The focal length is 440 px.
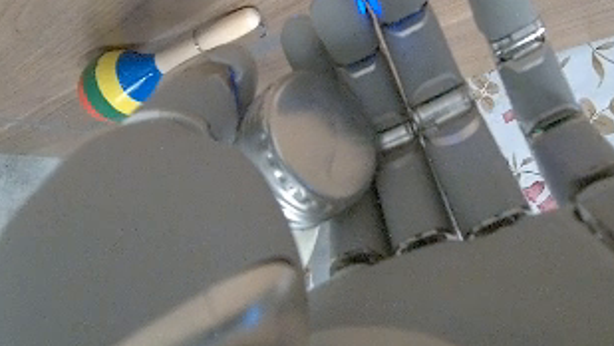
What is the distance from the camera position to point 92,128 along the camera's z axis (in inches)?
25.67

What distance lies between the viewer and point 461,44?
0.441m

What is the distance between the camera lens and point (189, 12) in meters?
0.342

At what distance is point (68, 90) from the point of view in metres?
0.497

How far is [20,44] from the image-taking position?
381mm

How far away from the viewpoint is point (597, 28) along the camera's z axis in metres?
0.422

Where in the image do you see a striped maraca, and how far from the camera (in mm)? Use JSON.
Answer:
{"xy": [144, 74], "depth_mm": 380}

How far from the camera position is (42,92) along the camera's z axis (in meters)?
0.498

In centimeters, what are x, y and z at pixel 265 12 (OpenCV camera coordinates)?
(-3.3, -11.9, 34.8)

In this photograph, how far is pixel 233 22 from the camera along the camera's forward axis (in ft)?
1.113
